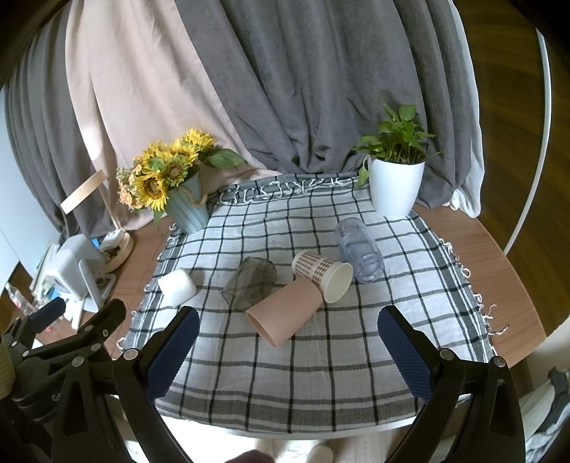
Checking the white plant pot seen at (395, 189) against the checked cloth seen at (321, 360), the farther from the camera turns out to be the white plant pot.
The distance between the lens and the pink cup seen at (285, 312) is 306 millimetres.
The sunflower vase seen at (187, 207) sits 537 millimetres from the camera.
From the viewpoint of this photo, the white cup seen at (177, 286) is 391 millimetres away.
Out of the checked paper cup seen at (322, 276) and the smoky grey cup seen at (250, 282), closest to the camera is the checked paper cup.
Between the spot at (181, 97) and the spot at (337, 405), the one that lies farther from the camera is the spot at (181, 97).
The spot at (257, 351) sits 324 millimetres from the camera.
